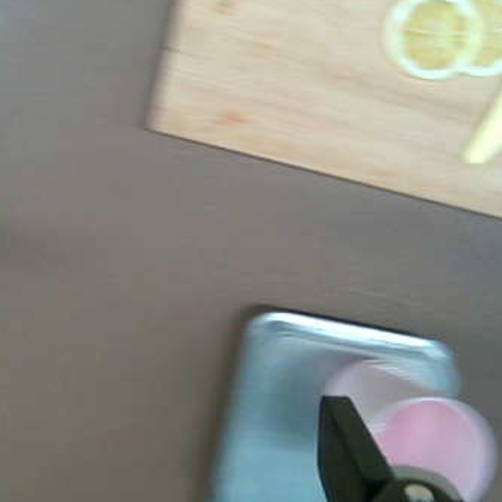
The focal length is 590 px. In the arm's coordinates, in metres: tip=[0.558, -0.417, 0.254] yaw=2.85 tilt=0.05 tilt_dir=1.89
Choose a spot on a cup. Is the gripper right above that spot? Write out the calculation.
Cup: pixel (433, 445)
Going straight down, the gripper lands at: (160, 247)
Offset right in the image ≈ 0.157 m
Offset up in the image ≈ -0.101 m
Image right, in the arm's axes = (cos(yaw), sin(yaw)) = (cos(2.85), sin(2.85)) = (-0.958, 0.287)
Image up, in the arm's axes = (-sin(yaw), cos(yaw)) = (-0.287, -0.958)
Move = offset right × image right + offset up × image up = 0.157 × (-0.958, 0.287) + (-0.101) × (-0.287, -0.958) = (-0.121, 0.142) m
New position = tip + move = (0.558, -0.417) + (-0.121, 0.142) = (0.437, -0.275) m
Distance to move = √((-0.121)² + 0.142²) = 0.187 m
Lined up (within 0.02 m)? 0.187 ≥ 0.02, so no
